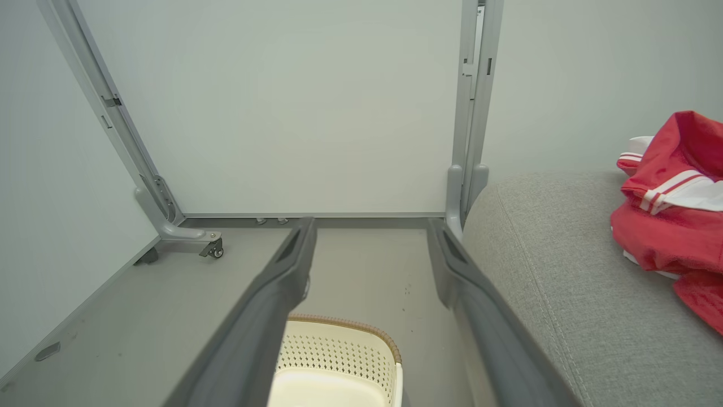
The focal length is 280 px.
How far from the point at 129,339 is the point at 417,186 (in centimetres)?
90.6

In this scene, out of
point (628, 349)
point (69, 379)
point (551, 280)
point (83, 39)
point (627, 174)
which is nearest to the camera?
point (628, 349)

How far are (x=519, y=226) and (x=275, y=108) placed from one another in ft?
2.26

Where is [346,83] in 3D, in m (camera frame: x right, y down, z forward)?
(-0.043, -0.361, 0.710)

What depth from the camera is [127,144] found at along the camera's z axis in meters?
0.85

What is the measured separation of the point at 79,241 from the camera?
689 mm

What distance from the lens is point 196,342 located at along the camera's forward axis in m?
0.67

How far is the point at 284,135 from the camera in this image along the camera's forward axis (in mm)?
812

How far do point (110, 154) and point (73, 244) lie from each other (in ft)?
0.89

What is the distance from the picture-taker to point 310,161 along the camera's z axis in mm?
850

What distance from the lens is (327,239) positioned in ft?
3.19

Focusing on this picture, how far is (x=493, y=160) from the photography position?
763 mm

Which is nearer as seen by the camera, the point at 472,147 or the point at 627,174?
the point at 627,174

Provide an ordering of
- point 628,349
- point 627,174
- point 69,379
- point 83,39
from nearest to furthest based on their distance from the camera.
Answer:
point 628,349 < point 627,174 < point 69,379 < point 83,39

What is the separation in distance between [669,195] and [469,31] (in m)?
0.54

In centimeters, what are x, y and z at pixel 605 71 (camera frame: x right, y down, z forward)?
(55.6, -34.9, 60.5)

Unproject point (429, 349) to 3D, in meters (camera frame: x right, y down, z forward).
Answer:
(0.149, 0.282, 0.614)

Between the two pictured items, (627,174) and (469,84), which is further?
(469,84)

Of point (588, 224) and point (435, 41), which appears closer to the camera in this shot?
point (588, 224)

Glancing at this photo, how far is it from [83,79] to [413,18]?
2.830 ft

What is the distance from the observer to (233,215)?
1.02m

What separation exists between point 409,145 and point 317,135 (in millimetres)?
267

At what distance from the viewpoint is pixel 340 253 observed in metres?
0.91
